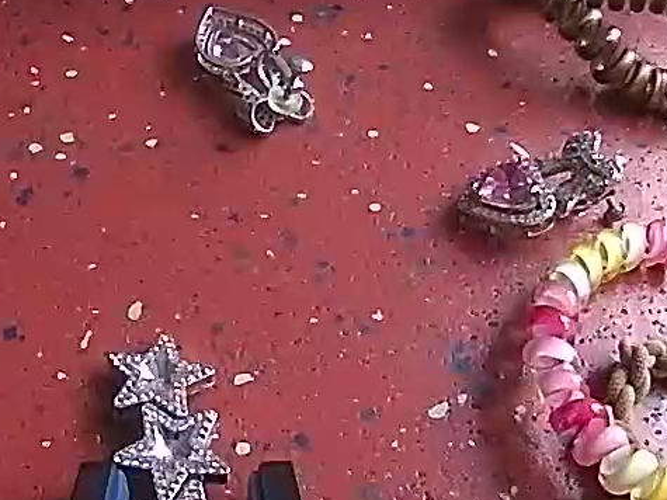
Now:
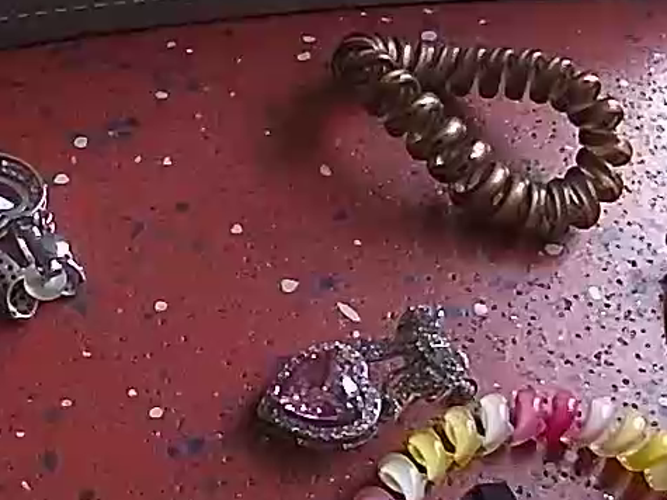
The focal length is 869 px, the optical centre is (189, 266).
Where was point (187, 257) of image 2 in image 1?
[390, 101]
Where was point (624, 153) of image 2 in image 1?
out of view
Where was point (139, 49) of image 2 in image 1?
out of view
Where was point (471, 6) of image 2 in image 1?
out of view
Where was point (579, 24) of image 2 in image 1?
out of view
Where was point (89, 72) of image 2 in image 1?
out of view
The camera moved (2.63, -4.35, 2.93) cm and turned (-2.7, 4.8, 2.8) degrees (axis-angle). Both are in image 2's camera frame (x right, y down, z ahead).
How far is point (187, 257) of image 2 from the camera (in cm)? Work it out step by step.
In image 1: (390, 101)
Lens distortion: small
Corrected for the turn = (390, 101) rotated by (2.7, -4.8, -2.8) degrees = (307, 53)
Parallax in y = 53 − 257 = -204 px
Pixels from centre = 53 − 266 = -213 px
Depth = (focal length × move down − pixels from centre × move ahead) ÷ parallax = (869 × (-4.35) − (-213) × 2.93) ÷ (-204) = (-3780.15 − (-624.09)) ÷ (-204) = -3156.06 ÷ (-204) = 15.5 cm
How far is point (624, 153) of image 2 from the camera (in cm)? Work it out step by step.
In image 1: out of view, so can't triangulate
Estimated depth ≈ 15.0 cm
